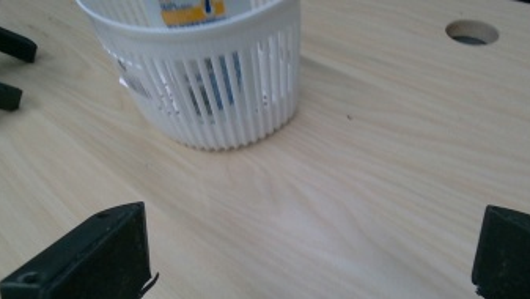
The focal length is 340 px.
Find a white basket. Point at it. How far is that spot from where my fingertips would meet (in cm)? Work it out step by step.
Where the fingertips would meet: at (303, 208), depth ≈ 11.2 cm
White basket: at (208, 74), depth ≈ 20.7 cm
Ahead = object depth − fingertip depth = 20.7 − 11.2 = 9.5 cm
Right of the fingertips ≈ -5.0 cm
Down from the fingertips ≈ -7.5 cm
Straight-line distance = √(ahead² + right² + down²) = √(9.5² + (-5.0)² + (-7.5)²) = 13.1 cm
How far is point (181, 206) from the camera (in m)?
0.238
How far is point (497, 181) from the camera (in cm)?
23.0
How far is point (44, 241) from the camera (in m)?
0.229
